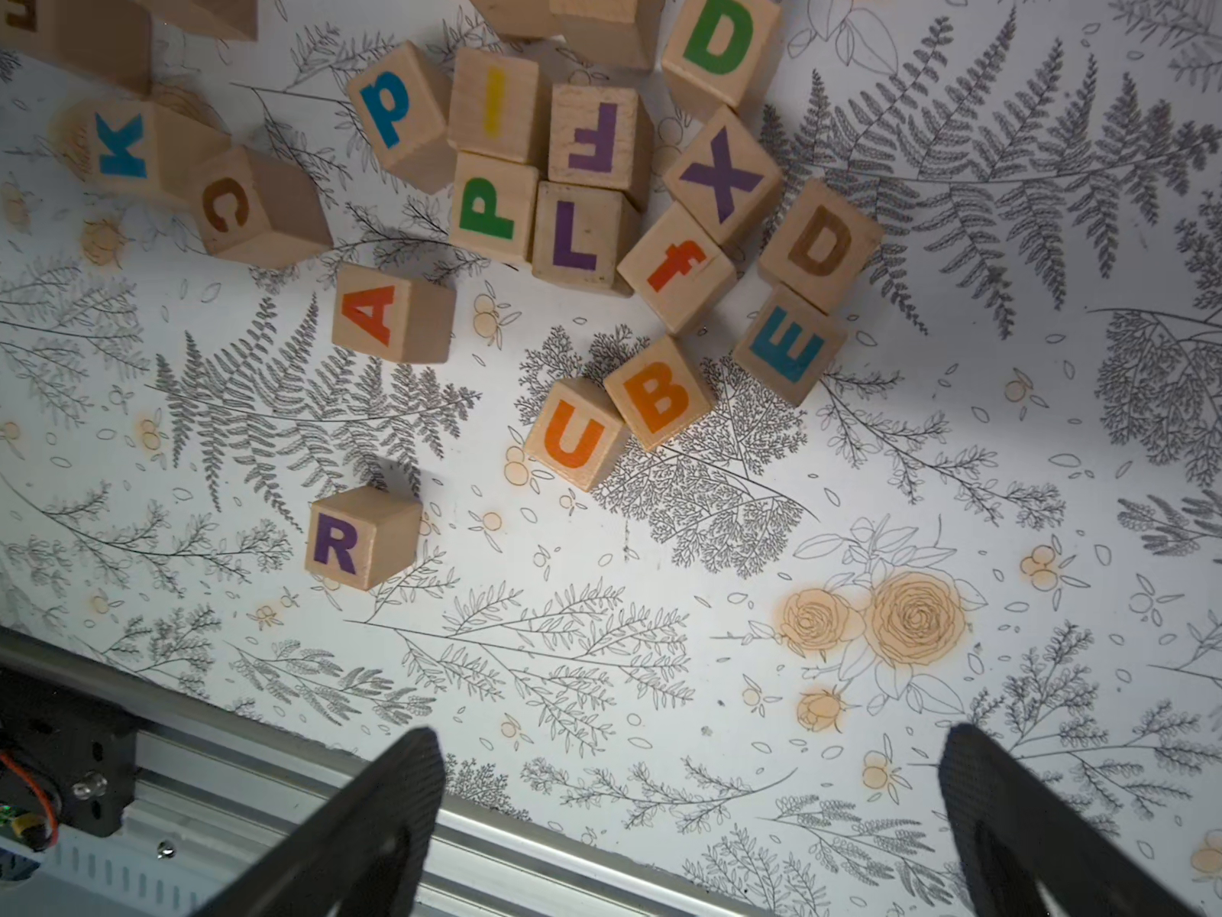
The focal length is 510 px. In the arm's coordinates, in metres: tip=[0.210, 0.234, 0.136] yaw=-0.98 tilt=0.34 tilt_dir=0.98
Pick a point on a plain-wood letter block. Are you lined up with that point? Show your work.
Plain-wood letter block: at (365, 523)
Spot straight below the gripper: (728, 544)
Offset right in the image ≈ -0.143 m
Offset up in the image ≈ 0.011 m
Image right, in the arm's axes = (cos(yaw), sin(yaw)) = (cos(-0.98), sin(-0.98)) = (0.557, -0.830)
Image up, in the arm's axes = (-sin(yaw), cos(yaw)) = (0.830, 0.557)
Move = offset right × image right + offset up × image up = -0.143 × (0.557, -0.830) + 0.011 × (0.830, 0.557) = (-0.071, 0.125) m
New position = tip + move = (0.210, 0.234) + (-0.071, 0.125) = (0.139, 0.359) m
Distance to move = √((-0.071)² + 0.125²) = 0.144 m
Lined up (within 0.02 m)? 0.144 ≥ 0.02, so no
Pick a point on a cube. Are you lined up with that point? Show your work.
Cube: at (726, 179)
Spot straight below the gripper: (728, 544)
Offset right in the image ≈ -0.001 m
Offset up in the image ≈ 0.125 m
Image right, in the arm's axes = (cos(yaw), sin(yaw)) = (cos(-0.98), sin(-0.98)) = (0.557, -0.830)
Image up, in the arm's axes = (-sin(yaw), cos(yaw)) = (0.830, 0.557)
Move = offset right × image right + offset up × image up = -0.001 × (0.557, -0.830) + 0.125 × (0.830, 0.557) = (0.103, 0.070) m
New position = tip + move = (0.210, 0.234) + (0.103, 0.070) = (0.313, 0.304) m
Distance to move = √(0.103² + 0.070²) = 0.125 m
Lined up (within 0.02 m)? 0.125 ≥ 0.02, so no
